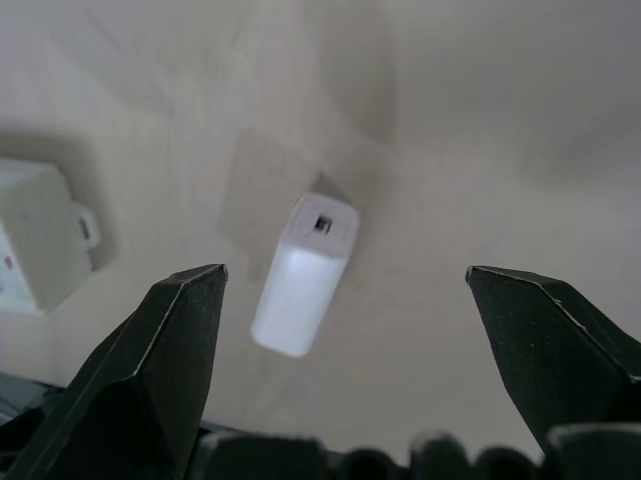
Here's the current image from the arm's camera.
Can you estimate how long the white charger is? Report lengths in centimetres.
6.1
What width must the gripper clear to close on the white charger? Report lengths in centimetres.
2.3
What distance separates the white charger from the camera? Report lengths in centimetres.
12.7
